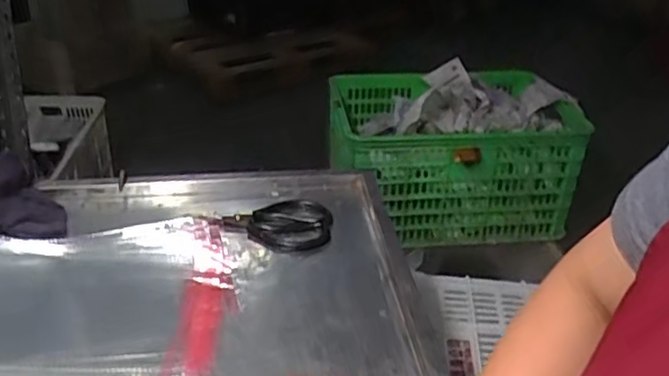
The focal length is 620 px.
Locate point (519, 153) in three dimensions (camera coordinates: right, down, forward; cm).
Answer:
(43.1, -8.0, 145.7)

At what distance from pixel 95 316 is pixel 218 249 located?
0.150 metres

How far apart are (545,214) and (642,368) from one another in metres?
1.368

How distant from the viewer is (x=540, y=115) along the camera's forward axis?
5.156 ft

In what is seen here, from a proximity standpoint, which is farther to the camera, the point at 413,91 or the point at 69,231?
the point at 413,91

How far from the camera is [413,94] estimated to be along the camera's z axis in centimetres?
175.4

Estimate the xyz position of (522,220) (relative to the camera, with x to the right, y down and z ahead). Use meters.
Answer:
(0.465, 0.080, 1.550)

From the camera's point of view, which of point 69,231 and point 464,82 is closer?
point 69,231

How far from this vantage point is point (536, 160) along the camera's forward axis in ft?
4.828

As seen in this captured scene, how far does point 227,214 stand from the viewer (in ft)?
2.606

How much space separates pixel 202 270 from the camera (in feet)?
2.291

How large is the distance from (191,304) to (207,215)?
16.4cm

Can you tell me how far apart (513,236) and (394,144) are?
419 mm

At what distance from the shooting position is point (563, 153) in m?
1.474

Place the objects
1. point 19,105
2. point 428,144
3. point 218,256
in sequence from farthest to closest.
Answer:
point 428,144 → point 19,105 → point 218,256

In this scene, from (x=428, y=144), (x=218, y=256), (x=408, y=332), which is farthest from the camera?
(x=428, y=144)

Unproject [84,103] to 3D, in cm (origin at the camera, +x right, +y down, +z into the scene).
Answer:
(-78.8, -26.7, 197.1)

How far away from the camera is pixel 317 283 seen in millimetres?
696

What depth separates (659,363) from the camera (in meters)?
0.237

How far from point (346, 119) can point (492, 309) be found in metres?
0.669

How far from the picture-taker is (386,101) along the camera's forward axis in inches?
68.53

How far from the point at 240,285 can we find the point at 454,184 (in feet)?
2.924

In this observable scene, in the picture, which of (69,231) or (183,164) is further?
(183,164)
